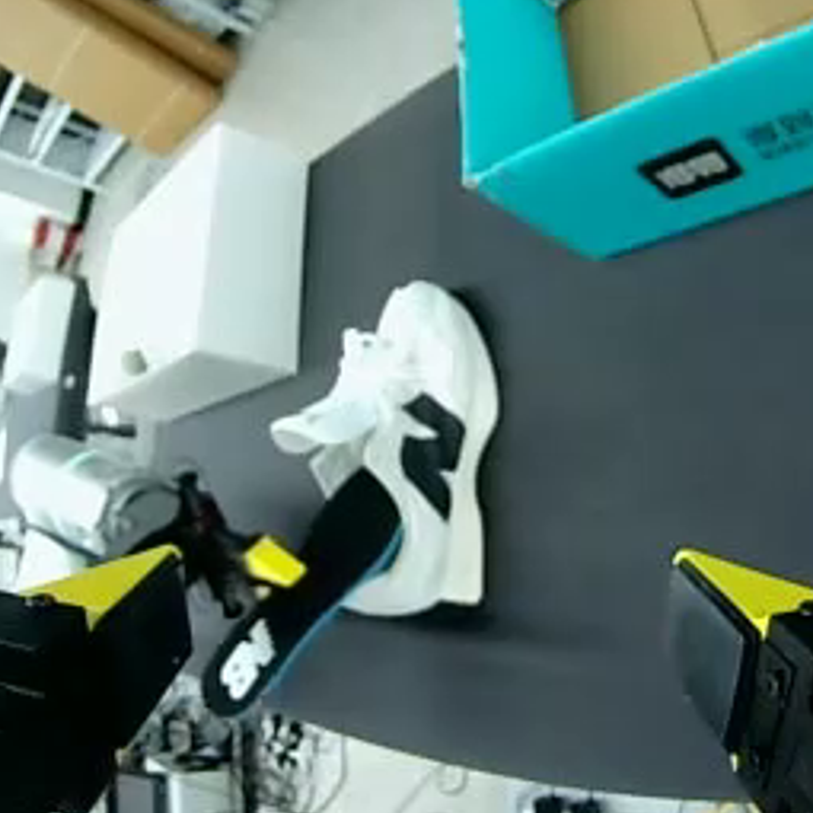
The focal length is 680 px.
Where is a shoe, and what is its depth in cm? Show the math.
Location: (409, 416)
Opposite edges: (353, 333), (473, 604)
Size in pixels = sqrt((473 - 353)^2 + (604 - 333)^2) = 296 px
Physical size: about 25.2 cm
Depth = focal length * physical size / size in pixels = 680 * 25.2 / 296 = 57.9 cm
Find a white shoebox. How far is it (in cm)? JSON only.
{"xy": [196, 323], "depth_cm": 70.3}
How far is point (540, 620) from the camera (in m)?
0.48
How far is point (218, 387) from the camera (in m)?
0.84
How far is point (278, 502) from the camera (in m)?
0.76
